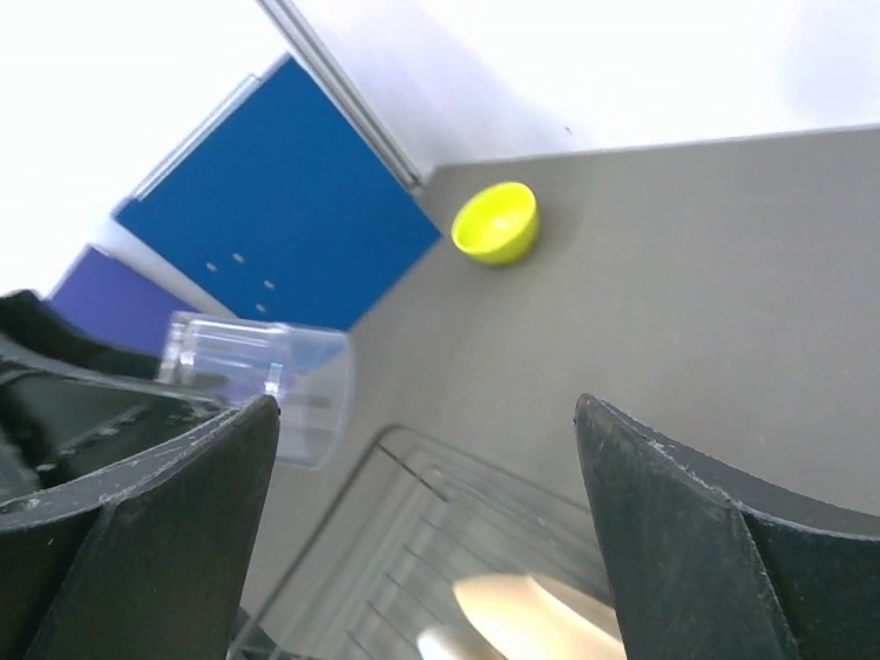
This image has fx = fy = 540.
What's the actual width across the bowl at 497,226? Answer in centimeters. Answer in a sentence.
The bowl at 497,226 has a width of 11.4 centimeters.

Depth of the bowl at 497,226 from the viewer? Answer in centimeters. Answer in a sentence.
From the lens, the bowl at 497,226 is about 70.3 centimeters away.

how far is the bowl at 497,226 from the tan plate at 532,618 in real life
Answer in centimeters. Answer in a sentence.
The Euclidean distance from the tan plate at 532,618 to the bowl at 497,226 measures 53.0 centimeters.

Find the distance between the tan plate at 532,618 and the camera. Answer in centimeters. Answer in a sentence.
The tan plate at 532,618 appears at a camera distance of 25.1 centimeters.

